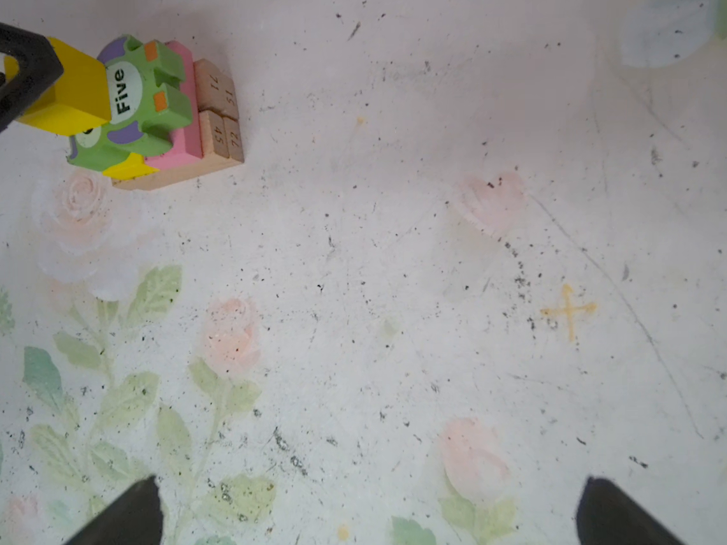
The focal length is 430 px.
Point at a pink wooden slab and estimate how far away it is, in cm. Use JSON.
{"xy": [182, 146], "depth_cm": 23.1}
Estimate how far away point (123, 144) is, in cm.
22.0
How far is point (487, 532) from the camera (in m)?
0.228
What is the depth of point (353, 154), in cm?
25.1
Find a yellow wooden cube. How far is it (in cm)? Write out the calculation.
Location: (69, 95)
Edge pixels: (59, 134), (87, 55)
Span in the image = √((87 − 59)² + (134 − 55)²) = 84 px
Actual span ≈ 3.9 cm
Distance = focal length × actual span / span in the image = 430 × 3.9 / 84 = 20.0 cm
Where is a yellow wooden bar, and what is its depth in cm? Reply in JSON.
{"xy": [128, 167], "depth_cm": 24.2}
